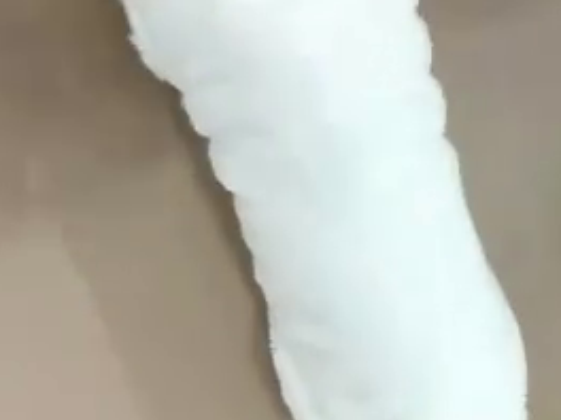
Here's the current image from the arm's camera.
> how far is the spot at [262, 240] from the white towel at [349, 194] in real life
I need it in centimeters. Round it. Return JSON.
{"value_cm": 4}
> how far is the spot at [156, 272] from the spot at [241, 107] in real life
I need it in centimeters. Round it. Return JSON.
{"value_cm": 8}
> how far is the spot at [192, 147] from the spot at [498, 217] in real life
I need it in centimeters. Round it. Return JSON.
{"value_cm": 15}
> how far is the spot at [173, 368] from the spot at [109, 268] in real life
I need it in centimeters. Round it. Return JSON.
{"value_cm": 4}
